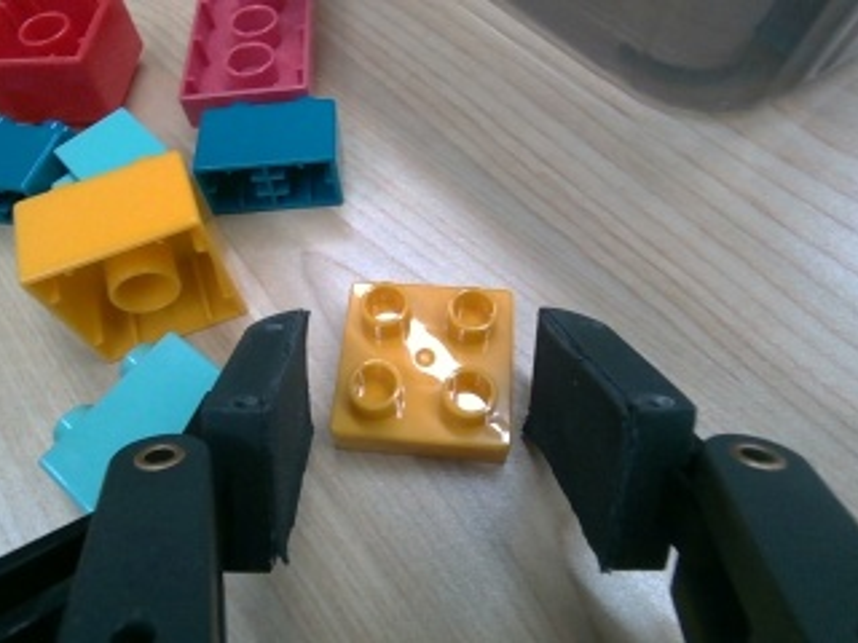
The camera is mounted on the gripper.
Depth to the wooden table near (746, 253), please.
12.3cm
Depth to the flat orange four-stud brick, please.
10.4cm
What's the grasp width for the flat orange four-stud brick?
3.0cm
